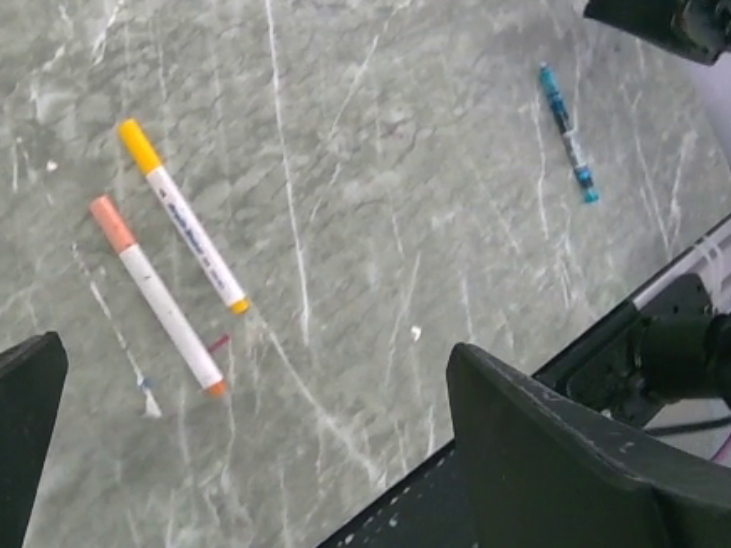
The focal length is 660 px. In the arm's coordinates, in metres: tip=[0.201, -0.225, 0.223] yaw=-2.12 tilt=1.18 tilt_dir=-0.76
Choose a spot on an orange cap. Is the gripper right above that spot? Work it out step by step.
Orange cap: at (104, 213)
Where the gripper would land: (82, 399)
Offset right in the picture ≈ 0.001 m
Offset up in the picture ≈ 0.096 m
Picture right, in the arm's axes = (cos(yaw), sin(yaw)) = (cos(-2.12), sin(-2.12)) = (-0.522, -0.853)
Picture up, in the arm's axes = (-sin(yaw), cos(yaw)) = (0.853, -0.522)
Move = offset right × picture right + offset up × picture up = 0.001 × (-0.522, -0.853) + 0.096 × (0.853, -0.522) = (0.081, -0.051) m
Goal = tip + move = (0.201, -0.225) + (0.081, -0.051) = (0.282, -0.276) m
Distance to move = √(0.081² + (-0.051)²) = 0.096 m
Lined up (within 0.02 m)? 0.096 ≥ 0.02, so no
